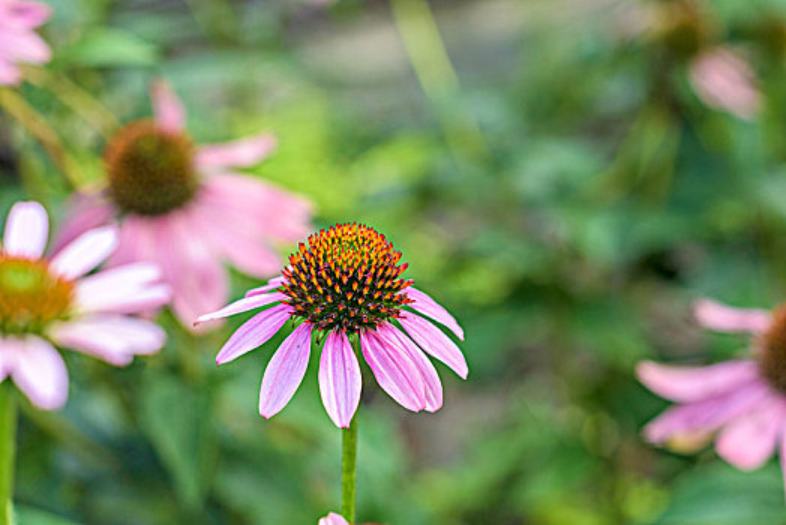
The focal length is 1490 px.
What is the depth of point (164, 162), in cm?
46.6
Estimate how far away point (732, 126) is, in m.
0.614
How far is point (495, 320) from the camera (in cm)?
62.0
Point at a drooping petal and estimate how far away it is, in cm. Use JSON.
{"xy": [705, 413], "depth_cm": 43.7}
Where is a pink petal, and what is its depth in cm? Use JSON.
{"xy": [696, 378], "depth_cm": 44.9}
